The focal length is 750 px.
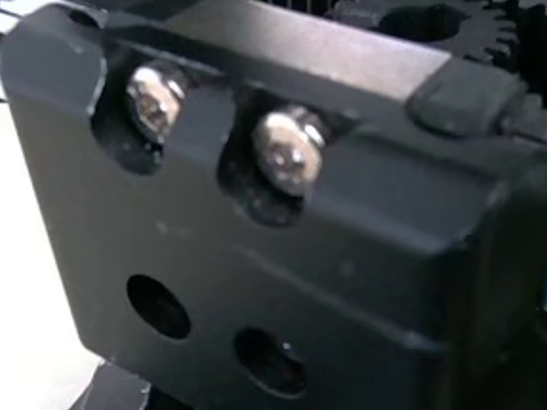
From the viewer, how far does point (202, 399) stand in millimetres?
59

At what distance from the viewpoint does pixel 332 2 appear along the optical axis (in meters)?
0.078

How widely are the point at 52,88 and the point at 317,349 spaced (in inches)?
1.01

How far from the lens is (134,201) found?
5.4 centimetres

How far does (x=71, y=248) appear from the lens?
59 mm

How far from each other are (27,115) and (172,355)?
21 millimetres

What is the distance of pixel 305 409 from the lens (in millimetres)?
53

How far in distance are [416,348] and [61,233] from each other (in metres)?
0.029

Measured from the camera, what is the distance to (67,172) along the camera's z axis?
0.184 feet

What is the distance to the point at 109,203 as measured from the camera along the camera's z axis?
0.055 meters

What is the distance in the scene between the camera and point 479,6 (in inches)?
2.62

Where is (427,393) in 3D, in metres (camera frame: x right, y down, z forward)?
(0.010, 0.012, 0.048)

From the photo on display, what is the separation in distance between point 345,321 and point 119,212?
0.060 ft

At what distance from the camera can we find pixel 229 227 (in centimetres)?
5.0

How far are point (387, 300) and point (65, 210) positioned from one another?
0.085 ft

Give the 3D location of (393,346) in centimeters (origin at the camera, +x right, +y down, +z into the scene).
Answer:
(0.8, 0.9, 4.7)

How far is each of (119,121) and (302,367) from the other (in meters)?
0.021

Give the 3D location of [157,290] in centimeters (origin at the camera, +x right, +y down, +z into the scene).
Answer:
(-0.9, 0.7, 5.9)
